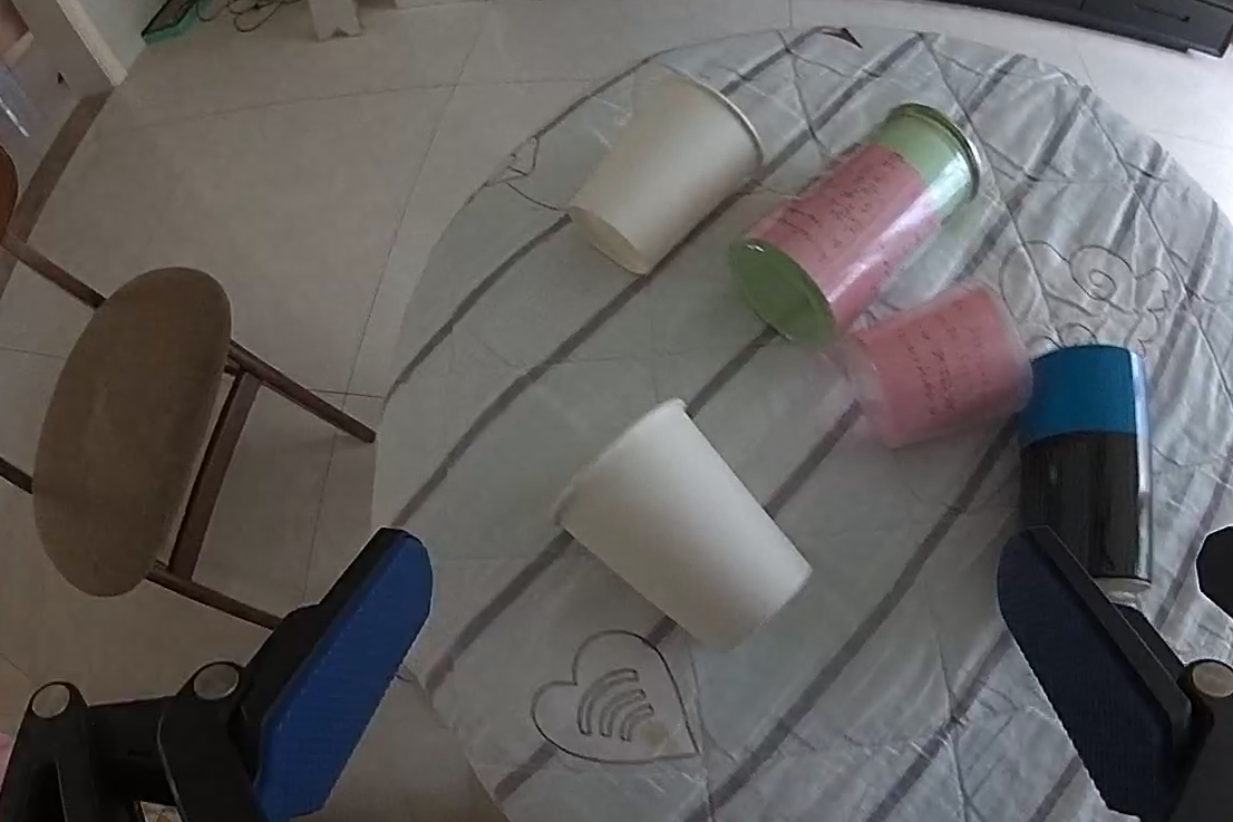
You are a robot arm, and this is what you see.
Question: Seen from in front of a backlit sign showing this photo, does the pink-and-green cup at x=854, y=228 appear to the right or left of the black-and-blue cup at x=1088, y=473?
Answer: left

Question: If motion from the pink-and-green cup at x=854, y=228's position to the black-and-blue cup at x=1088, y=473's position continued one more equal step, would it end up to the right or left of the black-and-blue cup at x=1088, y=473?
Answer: right

